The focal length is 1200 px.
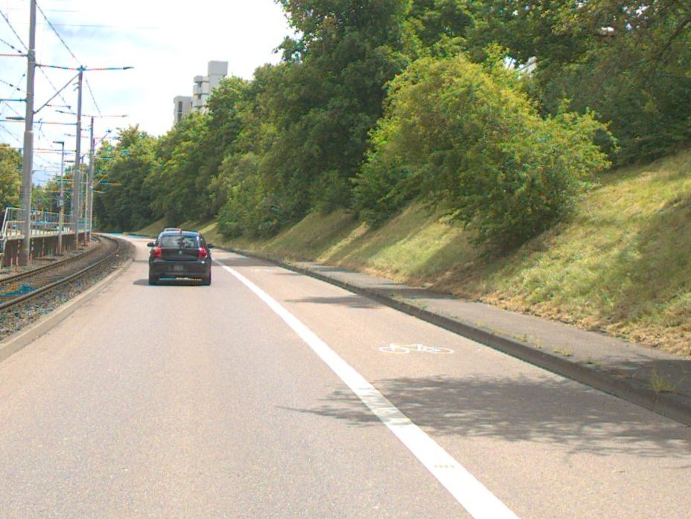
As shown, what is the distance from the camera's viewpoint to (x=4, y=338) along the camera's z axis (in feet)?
49.5

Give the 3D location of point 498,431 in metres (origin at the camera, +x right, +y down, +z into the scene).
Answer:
(1.19, 1.28, 9.60)

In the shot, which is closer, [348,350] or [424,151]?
[348,350]

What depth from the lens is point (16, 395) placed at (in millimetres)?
10880

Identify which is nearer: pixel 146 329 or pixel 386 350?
pixel 386 350

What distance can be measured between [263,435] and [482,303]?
14.6 metres

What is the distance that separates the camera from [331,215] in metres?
69.0

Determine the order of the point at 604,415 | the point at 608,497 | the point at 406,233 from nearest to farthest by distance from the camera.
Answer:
the point at 608,497 < the point at 604,415 < the point at 406,233

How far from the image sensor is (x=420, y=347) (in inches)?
645

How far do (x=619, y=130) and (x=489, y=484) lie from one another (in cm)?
2500

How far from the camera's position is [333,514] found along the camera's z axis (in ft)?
22.0

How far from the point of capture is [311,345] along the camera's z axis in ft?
54.2

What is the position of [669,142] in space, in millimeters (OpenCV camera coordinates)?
(7971, -2774, 30407)

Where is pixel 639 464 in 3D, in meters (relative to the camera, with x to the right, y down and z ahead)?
(1.97, 1.31, 8.33)

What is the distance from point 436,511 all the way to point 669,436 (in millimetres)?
3525

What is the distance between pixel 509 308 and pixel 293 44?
3866 cm

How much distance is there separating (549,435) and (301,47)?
1999 inches

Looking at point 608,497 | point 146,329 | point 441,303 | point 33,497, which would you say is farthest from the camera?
point 441,303

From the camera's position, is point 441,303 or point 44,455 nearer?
point 44,455

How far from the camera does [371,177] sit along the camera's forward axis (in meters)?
49.0

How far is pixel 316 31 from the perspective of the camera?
2223 inches

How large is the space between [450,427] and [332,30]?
4649cm

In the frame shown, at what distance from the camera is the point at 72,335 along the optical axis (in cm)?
1692
